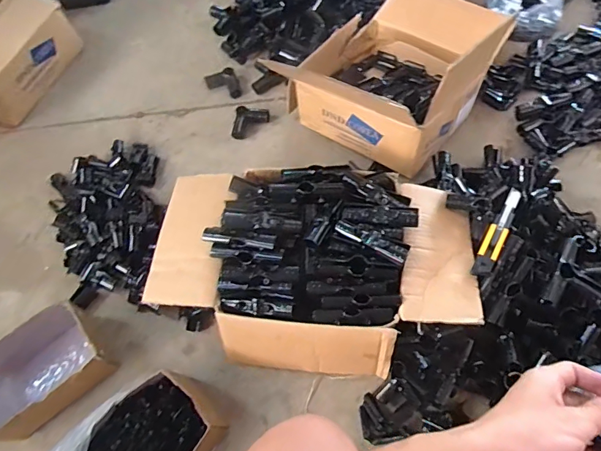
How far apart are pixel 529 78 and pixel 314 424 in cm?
101.8

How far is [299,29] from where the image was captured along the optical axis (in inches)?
44.32

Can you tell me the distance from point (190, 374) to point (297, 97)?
0.628 metres

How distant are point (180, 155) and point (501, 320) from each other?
0.800 metres

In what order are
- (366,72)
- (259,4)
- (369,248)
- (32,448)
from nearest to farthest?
1. (369,248)
2. (32,448)
3. (366,72)
4. (259,4)

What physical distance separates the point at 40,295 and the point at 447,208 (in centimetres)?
86.7

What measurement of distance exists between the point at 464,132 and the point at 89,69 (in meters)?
0.981

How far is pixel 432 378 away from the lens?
2.397ft

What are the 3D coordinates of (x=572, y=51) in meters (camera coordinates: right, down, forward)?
(0.706, -0.451, 1.083)

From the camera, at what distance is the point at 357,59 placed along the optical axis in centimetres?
108.7

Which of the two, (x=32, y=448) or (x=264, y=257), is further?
(x=32, y=448)

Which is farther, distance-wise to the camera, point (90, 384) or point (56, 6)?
point (56, 6)

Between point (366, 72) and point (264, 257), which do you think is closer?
point (264, 257)

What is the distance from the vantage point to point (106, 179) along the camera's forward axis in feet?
3.292

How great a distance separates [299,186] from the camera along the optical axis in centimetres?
78.5

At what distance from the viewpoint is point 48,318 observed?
843mm

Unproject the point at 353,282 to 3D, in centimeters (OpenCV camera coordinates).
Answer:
(9.0, 9.4, 71.7)

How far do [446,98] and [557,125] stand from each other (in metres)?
0.358

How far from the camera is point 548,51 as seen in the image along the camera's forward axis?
3.585ft

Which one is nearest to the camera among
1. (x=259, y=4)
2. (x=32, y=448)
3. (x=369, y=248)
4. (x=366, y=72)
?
(x=369, y=248)

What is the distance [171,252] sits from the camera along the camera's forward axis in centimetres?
79.0

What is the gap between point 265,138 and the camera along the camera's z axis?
1.053m

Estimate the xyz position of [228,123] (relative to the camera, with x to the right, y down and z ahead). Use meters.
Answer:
(-0.176, -0.253, 1.083)
